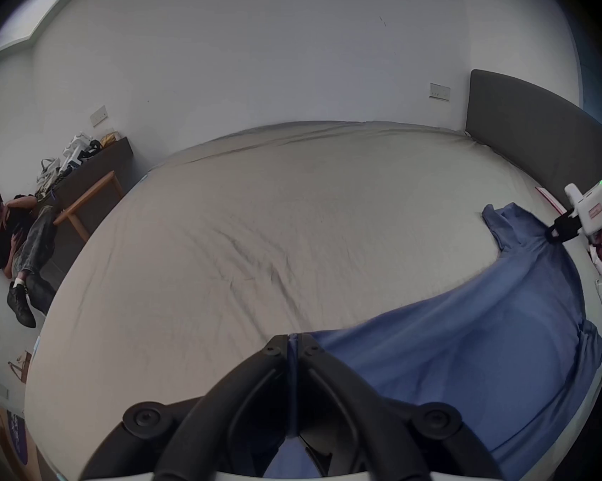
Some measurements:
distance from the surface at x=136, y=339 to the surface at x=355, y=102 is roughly 51.3in
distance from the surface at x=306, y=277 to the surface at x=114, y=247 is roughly 20.5in
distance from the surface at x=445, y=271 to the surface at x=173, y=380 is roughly 16.2in
